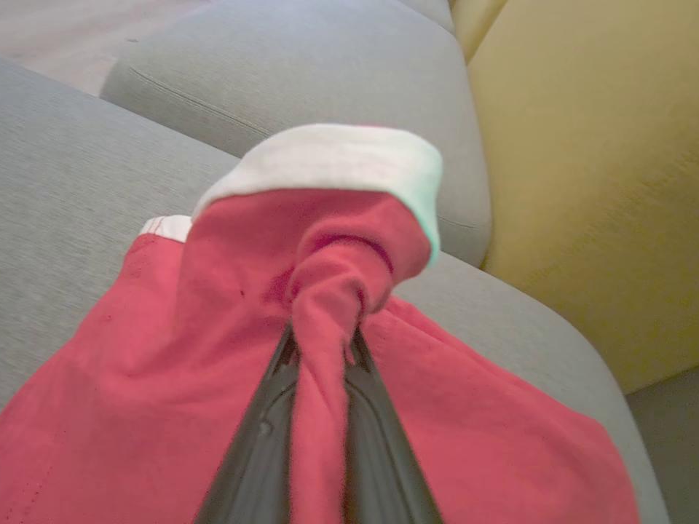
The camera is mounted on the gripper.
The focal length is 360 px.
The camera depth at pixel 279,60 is 0.532 m.
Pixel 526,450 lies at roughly 0.193 m from the camera.
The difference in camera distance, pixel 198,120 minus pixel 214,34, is -0.095 m.
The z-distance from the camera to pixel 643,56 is 0.441 m.
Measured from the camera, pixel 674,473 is 0.477 m away.
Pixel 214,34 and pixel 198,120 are 0.186 m apart.
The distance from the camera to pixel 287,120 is 0.455 m.
